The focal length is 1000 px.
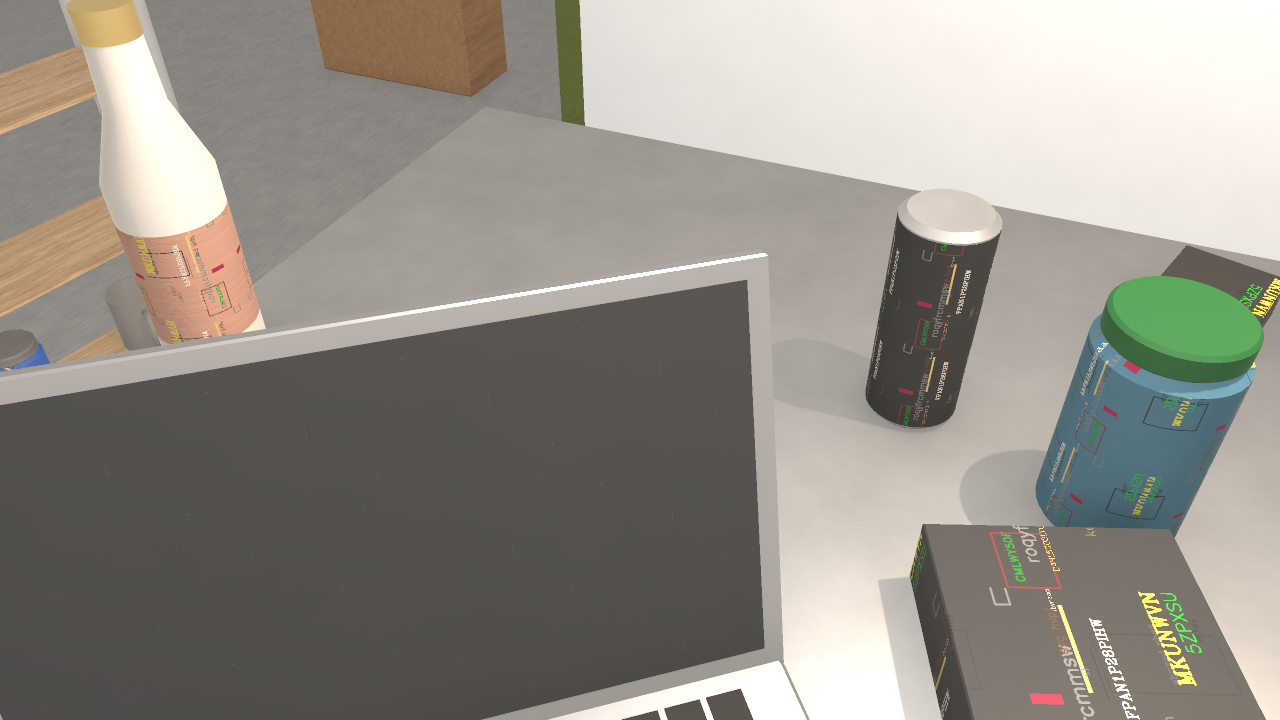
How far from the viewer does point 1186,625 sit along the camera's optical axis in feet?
1.403

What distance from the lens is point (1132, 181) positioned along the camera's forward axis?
952 mm

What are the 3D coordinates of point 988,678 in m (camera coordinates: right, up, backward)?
(0.143, -0.131, -0.408)

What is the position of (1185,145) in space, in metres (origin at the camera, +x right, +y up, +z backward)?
(0.501, 0.197, -0.914)

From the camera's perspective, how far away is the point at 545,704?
42.2cm

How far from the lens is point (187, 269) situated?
1.810ft

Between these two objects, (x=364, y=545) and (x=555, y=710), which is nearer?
(x=364, y=545)

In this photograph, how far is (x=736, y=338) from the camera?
1.263ft

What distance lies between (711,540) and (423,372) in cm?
14.1

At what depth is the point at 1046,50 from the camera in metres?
0.915

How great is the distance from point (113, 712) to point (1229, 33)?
3.082 feet

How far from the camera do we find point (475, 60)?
2773 mm

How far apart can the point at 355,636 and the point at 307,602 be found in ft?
0.079

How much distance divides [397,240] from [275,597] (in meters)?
0.419

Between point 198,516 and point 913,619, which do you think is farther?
point 913,619

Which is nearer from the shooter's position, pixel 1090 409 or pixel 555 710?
pixel 555 710

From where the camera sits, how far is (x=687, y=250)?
73.6 cm
